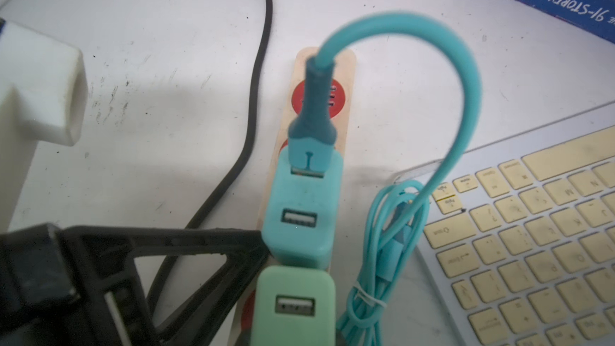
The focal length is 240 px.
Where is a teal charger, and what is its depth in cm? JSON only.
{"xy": [300, 219], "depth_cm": 8.8}
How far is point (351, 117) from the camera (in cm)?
19.8
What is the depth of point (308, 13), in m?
0.25
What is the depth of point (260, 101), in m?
0.21
